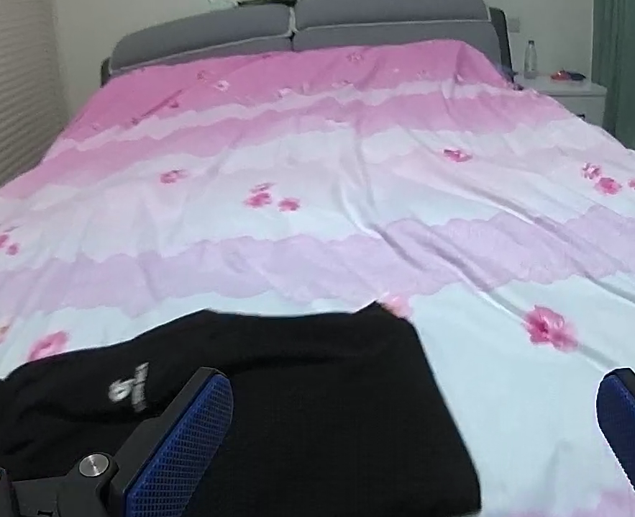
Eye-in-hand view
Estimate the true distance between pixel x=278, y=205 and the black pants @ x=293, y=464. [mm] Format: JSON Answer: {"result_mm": 403}
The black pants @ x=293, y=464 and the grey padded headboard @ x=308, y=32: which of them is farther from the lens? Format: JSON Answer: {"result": "grey padded headboard"}
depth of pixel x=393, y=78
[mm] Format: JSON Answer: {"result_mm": 1267}
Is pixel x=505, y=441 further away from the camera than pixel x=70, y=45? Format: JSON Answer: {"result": false}
